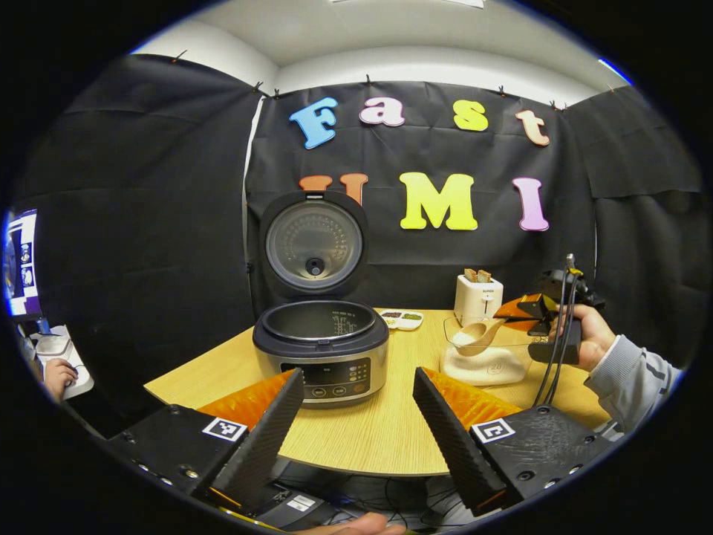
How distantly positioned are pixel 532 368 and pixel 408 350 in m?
0.307

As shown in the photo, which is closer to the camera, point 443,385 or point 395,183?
point 443,385

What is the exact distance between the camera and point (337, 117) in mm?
925

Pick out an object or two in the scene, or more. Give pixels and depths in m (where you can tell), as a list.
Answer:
- clear bowl (448, 327)
- cooker (320, 349): 0.304 m
- rice (485, 364): 0.354 m
- bench (370, 446): 0.235 m
- small divided tray (401, 319): 0.730 m

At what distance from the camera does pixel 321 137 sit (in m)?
0.949

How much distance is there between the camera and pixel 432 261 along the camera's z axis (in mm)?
922

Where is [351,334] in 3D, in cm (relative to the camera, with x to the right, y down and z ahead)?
(-0.8, 11.1, 33.6)

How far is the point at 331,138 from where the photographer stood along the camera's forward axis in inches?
37.11

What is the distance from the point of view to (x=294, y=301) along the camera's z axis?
48.2 cm

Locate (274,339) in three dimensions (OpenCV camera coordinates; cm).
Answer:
(-12.4, 12.2, 32.6)

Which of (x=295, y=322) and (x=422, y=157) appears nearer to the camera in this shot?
(x=295, y=322)

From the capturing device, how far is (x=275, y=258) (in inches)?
18.17

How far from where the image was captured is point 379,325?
1.222ft

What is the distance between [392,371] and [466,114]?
1.212 meters

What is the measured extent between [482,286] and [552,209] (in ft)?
2.199

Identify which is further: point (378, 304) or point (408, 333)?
point (378, 304)

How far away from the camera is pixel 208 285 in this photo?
87.9 cm

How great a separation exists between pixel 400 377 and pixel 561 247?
38.45 inches
